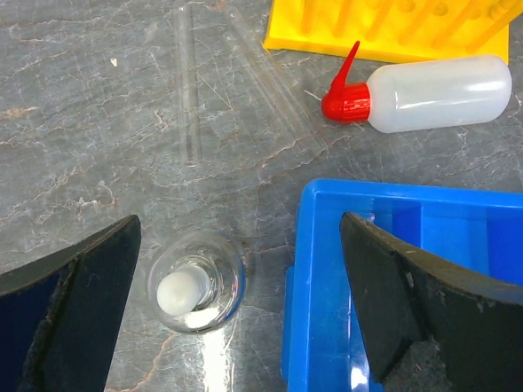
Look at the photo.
**you're the gripper. is the yellow test-tube rack @ (401, 26) less than 55 cm from your fingertips? Answer yes or no.**
Yes.

**How close are the fingertips to the blue divided bin @ (468, 227), distance-wise (centimeters)? Just the number.**
25.5

